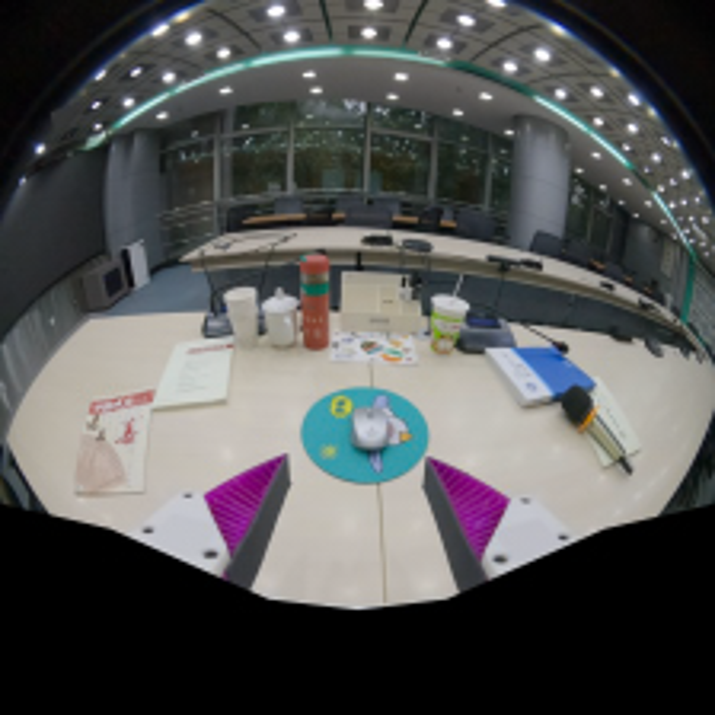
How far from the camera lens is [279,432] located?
46.0 cm

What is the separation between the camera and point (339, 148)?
3.963 m

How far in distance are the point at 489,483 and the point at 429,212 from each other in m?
2.954

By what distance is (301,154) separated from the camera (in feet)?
12.997

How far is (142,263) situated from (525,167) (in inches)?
234.02

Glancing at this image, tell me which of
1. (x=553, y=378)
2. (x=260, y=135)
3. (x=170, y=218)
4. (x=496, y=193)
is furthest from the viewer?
(x=496, y=193)

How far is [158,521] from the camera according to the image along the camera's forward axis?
67 mm

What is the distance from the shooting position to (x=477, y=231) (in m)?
2.959

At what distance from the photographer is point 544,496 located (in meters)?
0.343

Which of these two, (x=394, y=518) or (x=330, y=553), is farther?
(x=394, y=518)

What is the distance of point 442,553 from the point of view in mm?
287

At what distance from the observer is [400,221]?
350.2 centimetres

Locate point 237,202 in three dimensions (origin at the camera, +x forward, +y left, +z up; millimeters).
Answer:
(4215, 2207, 2827)

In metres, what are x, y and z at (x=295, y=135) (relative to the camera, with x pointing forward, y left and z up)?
(3.699, 1.119, 3.943)

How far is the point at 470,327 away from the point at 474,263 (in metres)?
1.188

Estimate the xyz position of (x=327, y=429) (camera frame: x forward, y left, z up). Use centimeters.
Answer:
(47.1, 5.3, -12.6)

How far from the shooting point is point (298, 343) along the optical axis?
70.5cm

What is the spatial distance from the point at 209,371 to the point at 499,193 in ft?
19.651

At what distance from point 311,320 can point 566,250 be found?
4404mm

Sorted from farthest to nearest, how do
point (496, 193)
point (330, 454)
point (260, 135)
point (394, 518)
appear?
point (496, 193)
point (260, 135)
point (330, 454)
point (394, 518)

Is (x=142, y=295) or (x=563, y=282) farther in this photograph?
(x=142, y=295)

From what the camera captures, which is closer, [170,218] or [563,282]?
[563,282]

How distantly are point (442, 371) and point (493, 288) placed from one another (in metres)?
3.104
